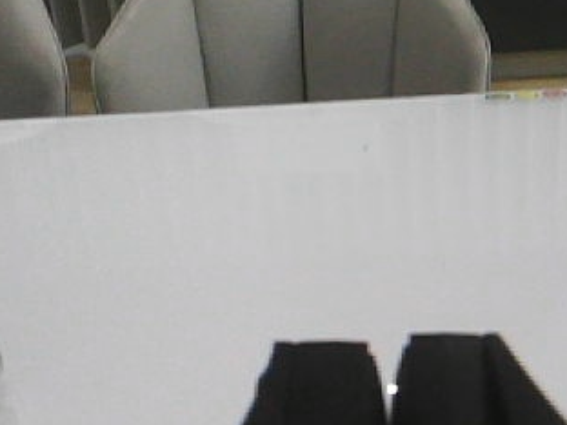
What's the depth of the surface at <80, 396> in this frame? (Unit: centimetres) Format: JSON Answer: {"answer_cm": 47.0}
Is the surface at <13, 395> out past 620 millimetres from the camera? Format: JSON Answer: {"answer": false}
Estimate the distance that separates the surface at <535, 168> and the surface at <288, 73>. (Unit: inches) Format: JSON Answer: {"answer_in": 20.7}
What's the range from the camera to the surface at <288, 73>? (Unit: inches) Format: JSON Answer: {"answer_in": 45.4}
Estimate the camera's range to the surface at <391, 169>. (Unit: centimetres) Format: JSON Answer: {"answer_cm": 70.7}
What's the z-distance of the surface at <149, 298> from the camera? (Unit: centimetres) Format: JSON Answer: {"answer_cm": 55.5}
